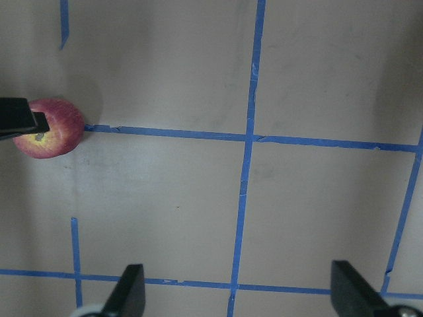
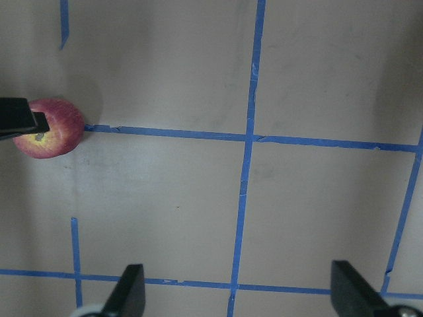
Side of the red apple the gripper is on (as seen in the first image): right
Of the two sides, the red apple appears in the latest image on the left.
